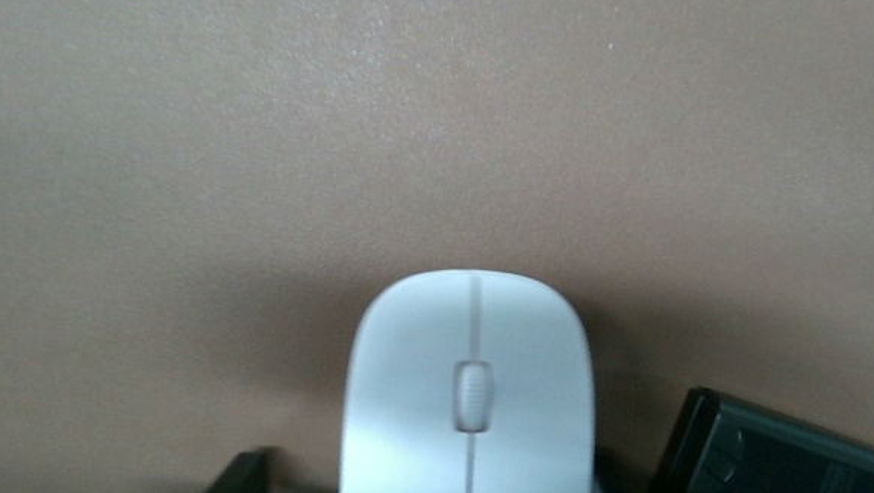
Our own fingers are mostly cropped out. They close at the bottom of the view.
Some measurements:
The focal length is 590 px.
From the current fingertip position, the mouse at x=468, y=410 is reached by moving 1.2 cm right, 2.8 cm up and 2.7 cm back.
